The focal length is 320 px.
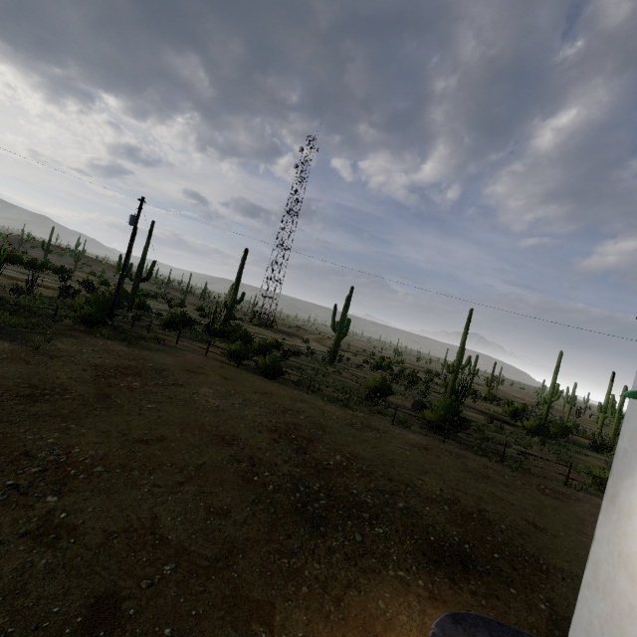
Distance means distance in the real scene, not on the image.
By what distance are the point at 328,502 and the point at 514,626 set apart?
3.65 m

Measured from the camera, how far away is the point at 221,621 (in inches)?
153

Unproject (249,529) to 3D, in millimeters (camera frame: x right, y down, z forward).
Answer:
(-1211, 3684, 5574)

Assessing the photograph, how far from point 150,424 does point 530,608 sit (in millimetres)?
9048

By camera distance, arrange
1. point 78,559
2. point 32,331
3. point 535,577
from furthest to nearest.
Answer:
point 32,331, point 535,577, point 78,559

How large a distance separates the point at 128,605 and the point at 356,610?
9.88ft

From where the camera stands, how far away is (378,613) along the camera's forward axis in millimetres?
4637

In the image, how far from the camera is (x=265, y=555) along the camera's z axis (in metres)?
5.08

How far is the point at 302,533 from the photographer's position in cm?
581

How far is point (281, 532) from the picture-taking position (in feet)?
18.8

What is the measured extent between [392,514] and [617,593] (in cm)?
458

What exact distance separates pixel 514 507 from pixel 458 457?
4193 millimetres

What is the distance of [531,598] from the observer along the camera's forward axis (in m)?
5.82

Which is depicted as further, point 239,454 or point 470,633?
point 239,454

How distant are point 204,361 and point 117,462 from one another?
13027mm

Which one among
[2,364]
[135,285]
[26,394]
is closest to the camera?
[26,394]

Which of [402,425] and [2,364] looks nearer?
[2,364]

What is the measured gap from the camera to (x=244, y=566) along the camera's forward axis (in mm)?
4777

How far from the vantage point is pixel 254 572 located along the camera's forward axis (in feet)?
15.5

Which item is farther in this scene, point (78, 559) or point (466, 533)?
point (466, 533)

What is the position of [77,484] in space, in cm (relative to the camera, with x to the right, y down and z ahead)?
(-421, 289, 555)

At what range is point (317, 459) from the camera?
914 centimetres

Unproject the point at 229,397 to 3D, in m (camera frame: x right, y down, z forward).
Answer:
(-3.63, 3.22, 12.98)
